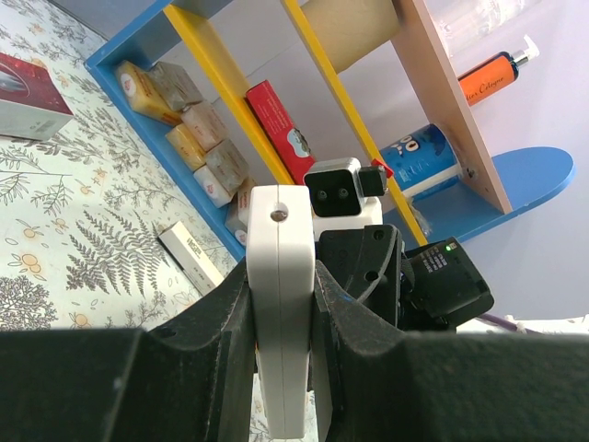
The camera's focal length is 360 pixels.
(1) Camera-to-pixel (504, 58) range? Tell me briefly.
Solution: 58.5 cm.
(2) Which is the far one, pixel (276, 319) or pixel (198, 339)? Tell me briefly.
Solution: Pixel (276, 319) is farther.
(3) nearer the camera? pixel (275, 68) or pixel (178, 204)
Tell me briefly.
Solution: Pixel (178, 204) is closer.
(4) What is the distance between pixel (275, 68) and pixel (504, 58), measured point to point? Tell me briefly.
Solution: Straight line: 46.2 cm.
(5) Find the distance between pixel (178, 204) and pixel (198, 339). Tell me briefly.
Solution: I get 46.4 cm.
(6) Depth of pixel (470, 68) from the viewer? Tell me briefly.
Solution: Estimated at 65.7 cm.
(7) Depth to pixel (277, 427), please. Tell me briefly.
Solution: 17.3 cm or so.
